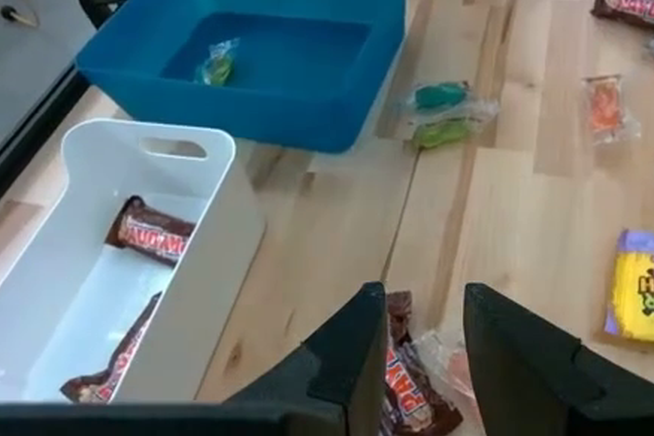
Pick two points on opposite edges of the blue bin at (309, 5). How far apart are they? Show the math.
True size ~ 26.9 cm
Edge pixels: (93, 37), (394, 56)
Size in pixels = sqrt((394 - 93)**2 + (56 - 37)**2) = 302 px
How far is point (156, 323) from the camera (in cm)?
25.1
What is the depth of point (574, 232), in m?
0.330
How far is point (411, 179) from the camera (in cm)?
37.4
